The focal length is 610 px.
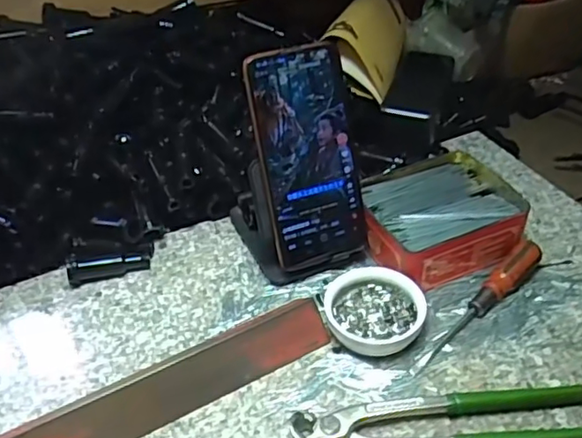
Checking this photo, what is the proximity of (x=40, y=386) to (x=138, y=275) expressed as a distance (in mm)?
121

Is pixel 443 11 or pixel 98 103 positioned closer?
pixel 98 103

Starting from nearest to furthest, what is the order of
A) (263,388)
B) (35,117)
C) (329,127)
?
1. (263,388)
2. (329,127)
3. (35,117)

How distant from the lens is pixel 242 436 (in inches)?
15.83

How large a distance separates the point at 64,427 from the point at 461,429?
0.843ft

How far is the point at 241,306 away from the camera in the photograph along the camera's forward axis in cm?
49.1

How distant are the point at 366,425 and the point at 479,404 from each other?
0.247 feet

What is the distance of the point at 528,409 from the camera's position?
15.97 inches

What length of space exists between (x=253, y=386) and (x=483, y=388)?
0.526 ft

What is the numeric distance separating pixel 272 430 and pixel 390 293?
0.14 metres

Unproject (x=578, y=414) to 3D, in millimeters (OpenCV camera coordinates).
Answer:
(192, 130, 406)

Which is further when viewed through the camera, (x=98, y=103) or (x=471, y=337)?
(x=98, y=103)

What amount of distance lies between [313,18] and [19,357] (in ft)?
1.64

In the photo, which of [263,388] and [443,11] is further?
[443,11]

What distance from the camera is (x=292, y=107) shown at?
46.4cm

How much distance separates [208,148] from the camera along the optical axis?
58.5cm

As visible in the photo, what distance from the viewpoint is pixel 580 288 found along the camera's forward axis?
0.49 m

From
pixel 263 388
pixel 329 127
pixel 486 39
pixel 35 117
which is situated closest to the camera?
pixel 263 388

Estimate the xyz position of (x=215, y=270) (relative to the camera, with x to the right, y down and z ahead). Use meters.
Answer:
(-0.065, 0.044, 0.524)

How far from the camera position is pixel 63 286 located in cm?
51.6

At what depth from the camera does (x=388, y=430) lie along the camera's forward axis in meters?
0.40

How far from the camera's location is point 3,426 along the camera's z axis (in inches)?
16.39

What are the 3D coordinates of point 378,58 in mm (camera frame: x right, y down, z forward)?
(94, -172, 656)
